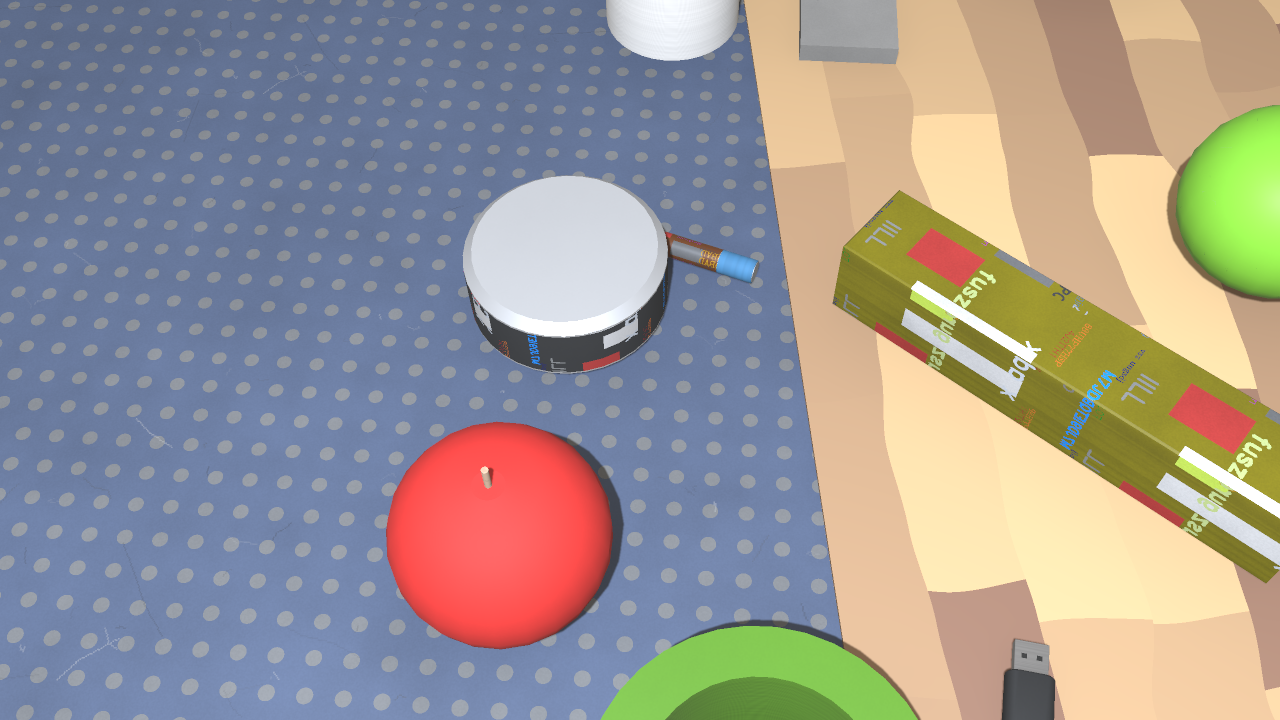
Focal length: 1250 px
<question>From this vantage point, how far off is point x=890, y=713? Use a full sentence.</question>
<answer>The picture puts point x=890, y=713 at a depth of 15.3 inches.</answer>
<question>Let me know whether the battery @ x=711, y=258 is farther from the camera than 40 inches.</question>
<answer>no</answer>
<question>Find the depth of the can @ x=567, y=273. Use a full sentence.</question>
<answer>The scene depth at the can @ x=567, y=273 is 19.9 inches.</answer>
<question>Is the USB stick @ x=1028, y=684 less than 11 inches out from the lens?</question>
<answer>no</answer>
